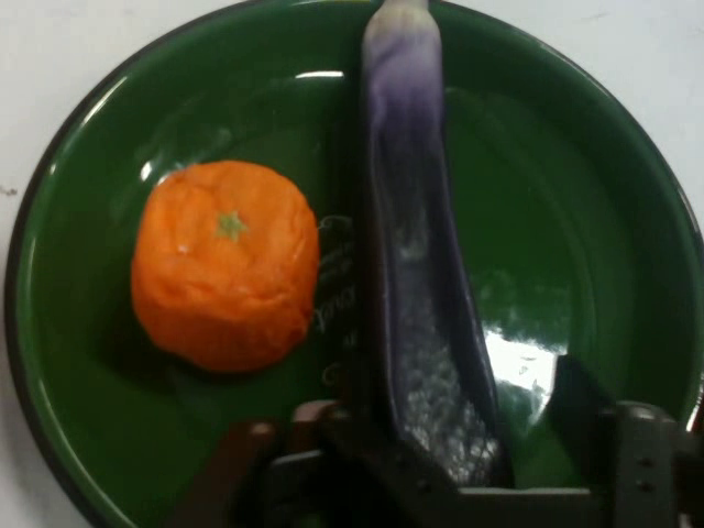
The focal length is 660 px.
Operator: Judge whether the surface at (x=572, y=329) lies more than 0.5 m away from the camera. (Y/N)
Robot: N.
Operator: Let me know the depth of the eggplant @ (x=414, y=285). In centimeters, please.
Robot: Depth: 19.9 cm.
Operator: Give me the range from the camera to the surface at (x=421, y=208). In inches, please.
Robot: Close to 8.3 in.
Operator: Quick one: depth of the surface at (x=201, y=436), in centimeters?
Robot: It's about 21.1 cm away.
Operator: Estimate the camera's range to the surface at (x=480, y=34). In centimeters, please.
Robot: I'd estimate 25.7 cm.
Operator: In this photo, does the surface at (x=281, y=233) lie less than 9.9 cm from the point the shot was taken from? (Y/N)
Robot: N.
